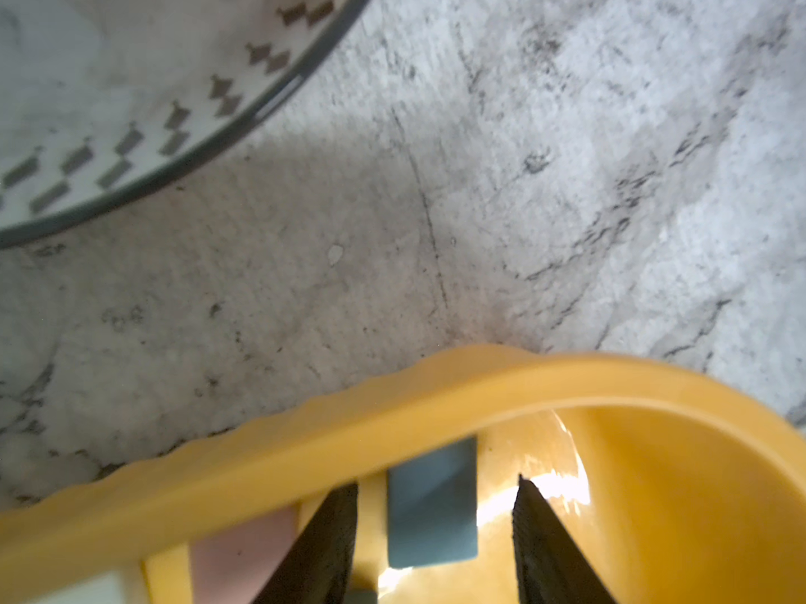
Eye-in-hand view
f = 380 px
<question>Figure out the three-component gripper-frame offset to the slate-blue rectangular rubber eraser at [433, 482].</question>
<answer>right: 0.1 cm, then up: 0.3 cm, then forward: 0.2 cm</answer>
